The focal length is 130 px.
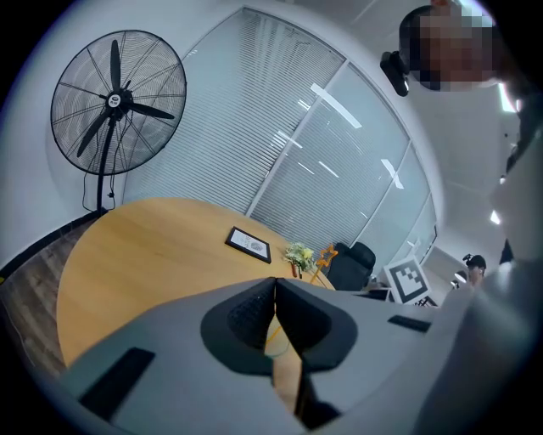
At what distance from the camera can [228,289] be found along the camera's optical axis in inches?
3.27

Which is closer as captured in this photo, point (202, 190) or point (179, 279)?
point (179, 279)

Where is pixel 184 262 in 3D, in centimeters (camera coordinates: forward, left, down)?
(28.8, 23.0, 12.3)

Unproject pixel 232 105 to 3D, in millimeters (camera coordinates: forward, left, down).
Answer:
(678, 268, -738)

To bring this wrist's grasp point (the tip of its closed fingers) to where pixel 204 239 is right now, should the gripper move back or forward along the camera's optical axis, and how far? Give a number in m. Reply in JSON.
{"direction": "forward", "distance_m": 0.312}

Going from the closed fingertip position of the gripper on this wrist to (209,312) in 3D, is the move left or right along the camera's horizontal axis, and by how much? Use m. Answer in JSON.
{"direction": "left", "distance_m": 0.041}

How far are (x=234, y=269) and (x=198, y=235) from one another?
0.18 meters

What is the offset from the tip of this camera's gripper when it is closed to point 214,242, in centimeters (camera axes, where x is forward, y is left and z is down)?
(32.7, 21.8, 4.2)

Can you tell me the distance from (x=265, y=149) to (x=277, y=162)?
12.4 cm

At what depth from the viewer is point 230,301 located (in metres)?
0.07

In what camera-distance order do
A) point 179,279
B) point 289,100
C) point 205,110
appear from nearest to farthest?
point 179,279
point 205,110
point 289,100

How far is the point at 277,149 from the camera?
0.83 meters

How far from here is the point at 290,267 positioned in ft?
1.91

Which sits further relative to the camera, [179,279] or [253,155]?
[253,155]

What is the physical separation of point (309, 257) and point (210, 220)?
0.52 metres

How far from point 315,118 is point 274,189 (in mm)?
615

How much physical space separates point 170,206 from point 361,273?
1561 mm

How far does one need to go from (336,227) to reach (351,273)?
48.1 centimetres

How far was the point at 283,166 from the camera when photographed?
2.870 feet

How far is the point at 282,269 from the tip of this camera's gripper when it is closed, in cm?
45.8

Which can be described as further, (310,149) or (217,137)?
(310,149)

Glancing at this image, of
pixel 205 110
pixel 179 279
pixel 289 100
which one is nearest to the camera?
pixel 179 279

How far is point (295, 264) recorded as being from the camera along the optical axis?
0.61 meters

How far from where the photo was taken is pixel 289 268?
0.56 metres

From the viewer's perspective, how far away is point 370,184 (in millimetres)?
1014

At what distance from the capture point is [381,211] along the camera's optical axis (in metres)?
1.14

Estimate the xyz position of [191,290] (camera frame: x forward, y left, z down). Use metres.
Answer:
(0.237, 0.182, 0.166)
